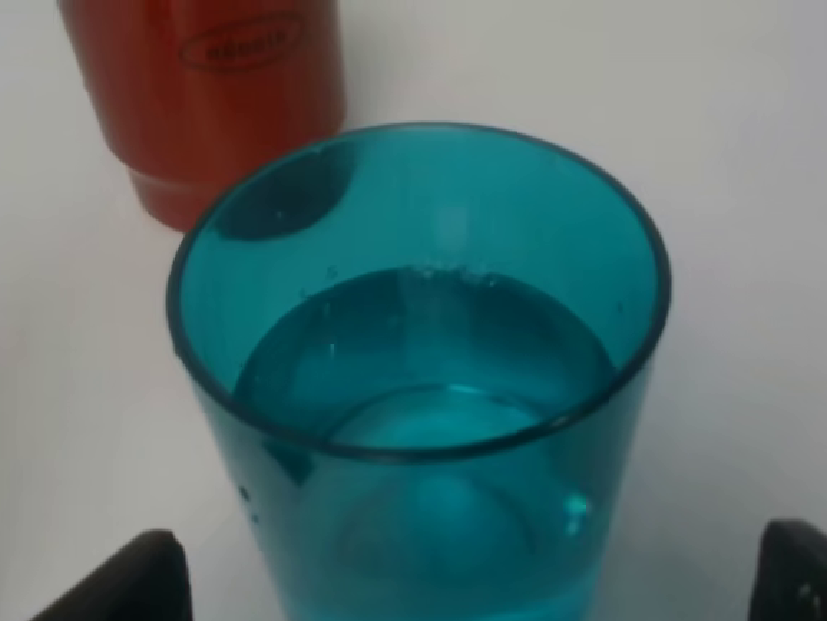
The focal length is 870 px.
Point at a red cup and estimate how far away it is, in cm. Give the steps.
Pixel: (207, 89)
Opposite edges: (98, 115), (343, 115)
Apparent size = 343 - 98 = 245 px
Real size ~ 7.0 cm
Depth = focal length * real size / apparent size = 870 * 7.0 / 245 = 24.9 cm
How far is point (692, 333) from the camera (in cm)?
23.6
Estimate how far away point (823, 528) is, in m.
0.193
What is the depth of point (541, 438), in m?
0.105
